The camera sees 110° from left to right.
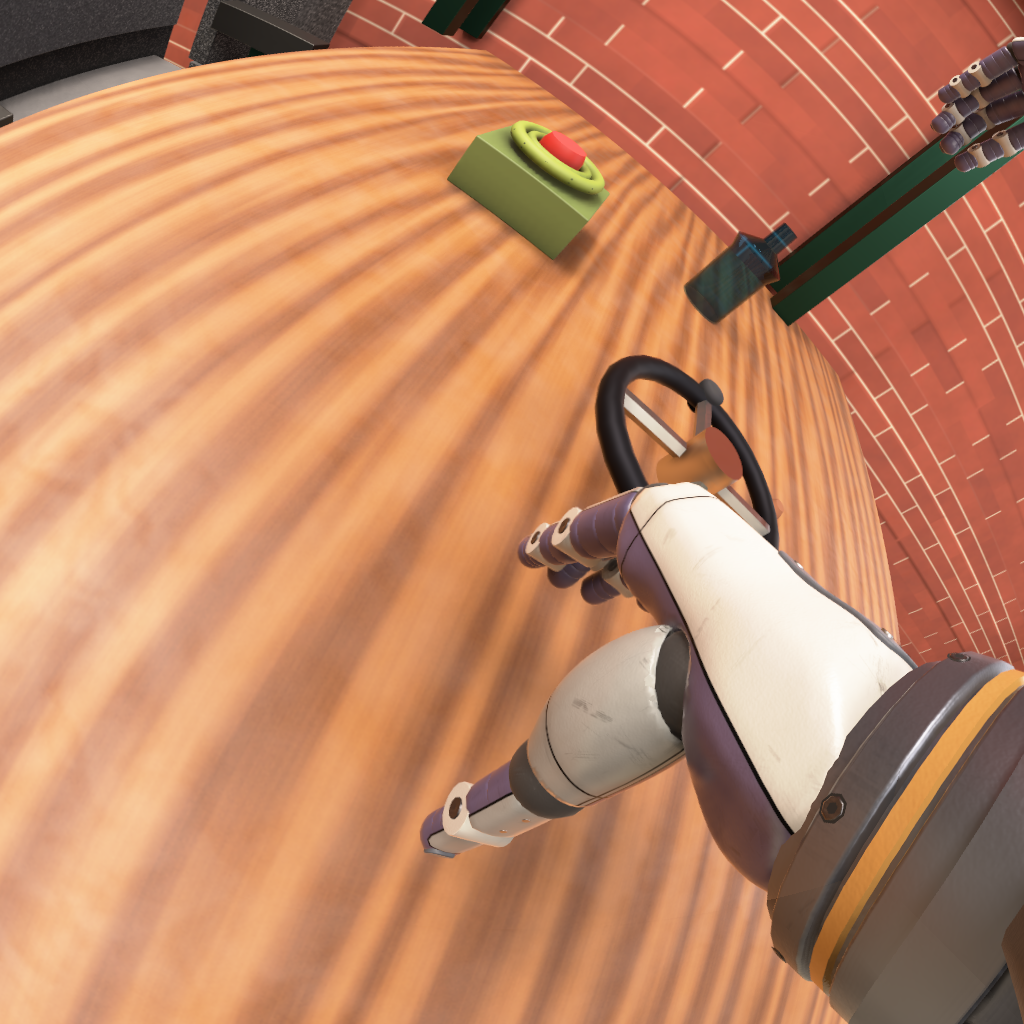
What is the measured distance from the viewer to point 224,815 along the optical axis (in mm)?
162

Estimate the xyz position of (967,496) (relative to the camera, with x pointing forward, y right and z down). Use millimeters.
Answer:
(1355, 1566, -53)

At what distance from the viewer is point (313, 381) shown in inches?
10.84

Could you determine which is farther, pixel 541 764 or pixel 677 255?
pixel 677 255

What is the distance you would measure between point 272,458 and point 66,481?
0.339 ft

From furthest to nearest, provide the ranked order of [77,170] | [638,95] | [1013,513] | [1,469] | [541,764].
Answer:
[1013,513]
[638,95]
[77,170]
[1,469]
[541,764]

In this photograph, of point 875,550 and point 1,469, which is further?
point 875,550

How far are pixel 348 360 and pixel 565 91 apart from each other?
1.183 m

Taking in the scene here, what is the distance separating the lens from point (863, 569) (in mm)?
671

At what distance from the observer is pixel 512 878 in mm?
214

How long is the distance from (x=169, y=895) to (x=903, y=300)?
1.646 metres

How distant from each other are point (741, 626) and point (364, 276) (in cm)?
34.2

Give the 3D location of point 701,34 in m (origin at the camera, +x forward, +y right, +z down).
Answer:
(0.796, 0.425, -1.071)

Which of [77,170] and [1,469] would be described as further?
[77,170]

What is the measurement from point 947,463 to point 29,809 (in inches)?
79.19

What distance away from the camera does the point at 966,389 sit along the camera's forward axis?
3.713ft

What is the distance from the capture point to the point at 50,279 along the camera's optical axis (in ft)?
0.643

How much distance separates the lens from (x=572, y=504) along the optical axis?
1.153ft

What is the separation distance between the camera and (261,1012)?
0.126 m

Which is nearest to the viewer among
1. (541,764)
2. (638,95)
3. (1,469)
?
(541,764)

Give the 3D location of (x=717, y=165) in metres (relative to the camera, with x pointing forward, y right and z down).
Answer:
(1.022, 0.494, -0.832)

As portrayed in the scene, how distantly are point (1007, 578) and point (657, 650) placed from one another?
2.448m

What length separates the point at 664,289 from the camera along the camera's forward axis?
649 mm
